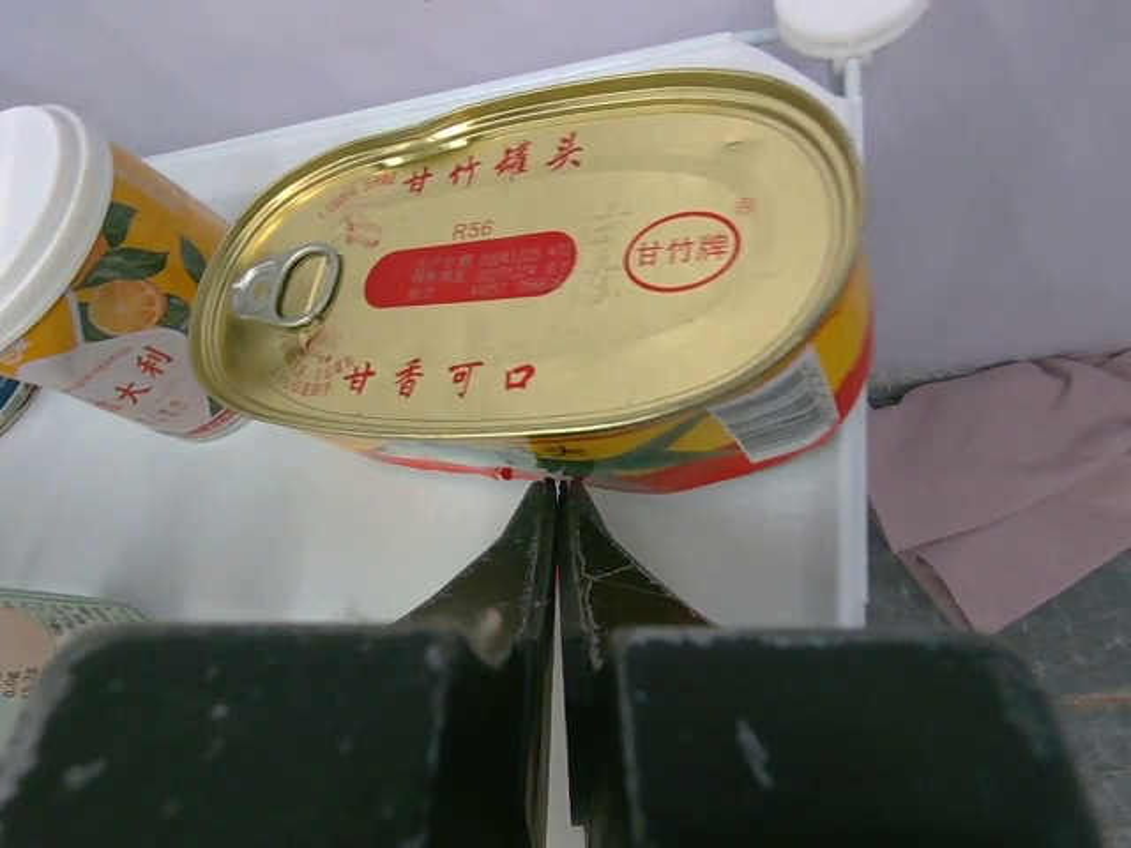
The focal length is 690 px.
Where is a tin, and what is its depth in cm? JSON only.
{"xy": [598, 281], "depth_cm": 12.0}
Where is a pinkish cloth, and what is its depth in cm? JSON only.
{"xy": [999, 467], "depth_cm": 36.9}
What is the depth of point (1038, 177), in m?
0.258
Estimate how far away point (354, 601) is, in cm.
16.6
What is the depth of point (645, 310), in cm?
11.3
